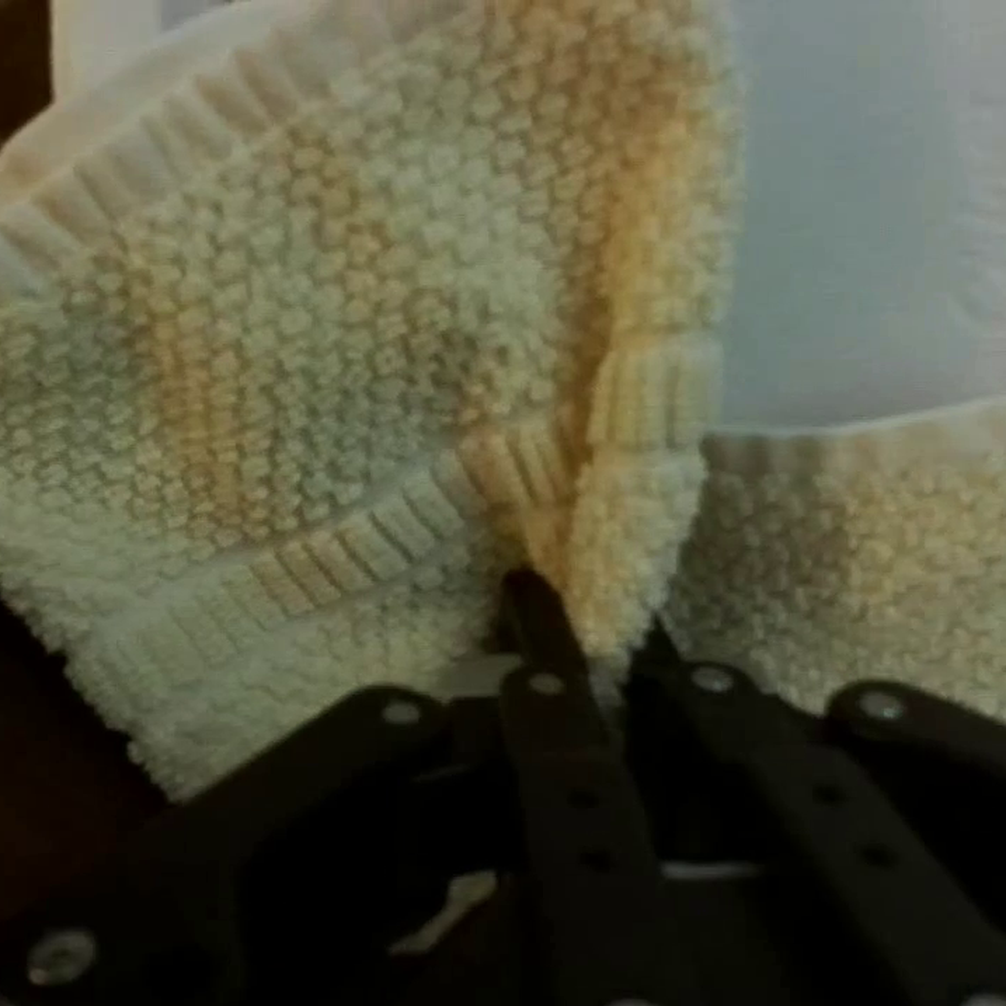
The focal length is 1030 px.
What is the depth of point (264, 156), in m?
0.146
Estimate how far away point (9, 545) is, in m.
0.168
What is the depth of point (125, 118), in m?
0.146
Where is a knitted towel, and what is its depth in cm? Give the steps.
Pixel: (295, 380)
Edge pixels: (21, 612), (736, 152)
Size in pixels = sqrt((736 - 21)^2 + (612 - 152)^2) = 850 px
Real size ≈ 13.1 cm
Depth = focal length * real size / size in pixels = 1030 * 13.1 / 850 = 15.9 cm
